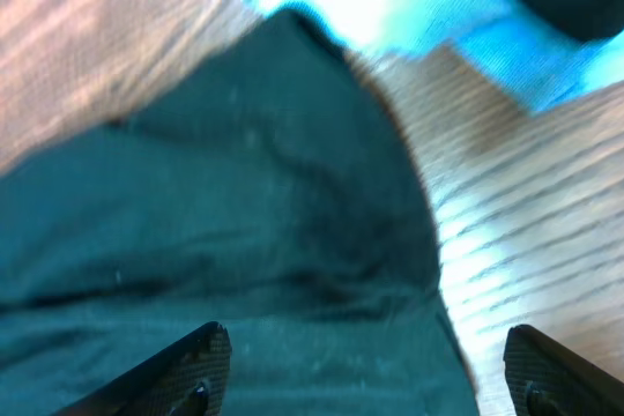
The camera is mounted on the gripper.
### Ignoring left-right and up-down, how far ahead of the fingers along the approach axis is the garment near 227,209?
About 7.0 centimetres, forward only.

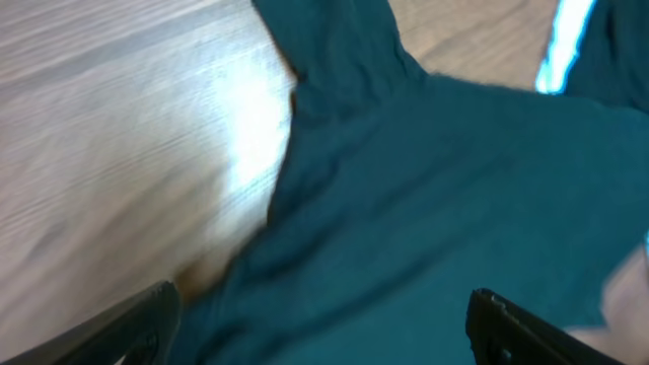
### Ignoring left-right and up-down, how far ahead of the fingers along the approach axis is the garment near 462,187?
About 21.3 centimetres, forward only.

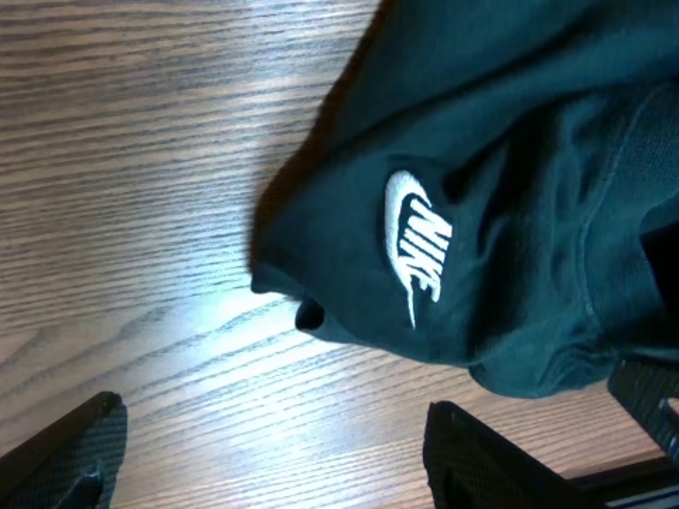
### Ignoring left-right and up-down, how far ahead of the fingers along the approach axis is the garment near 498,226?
About 8.9 centimetres, forward only.

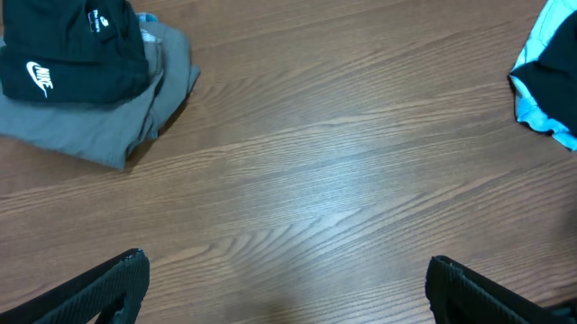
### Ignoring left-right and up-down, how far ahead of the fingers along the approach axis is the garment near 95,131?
About 33.5 centimetres, forward only.

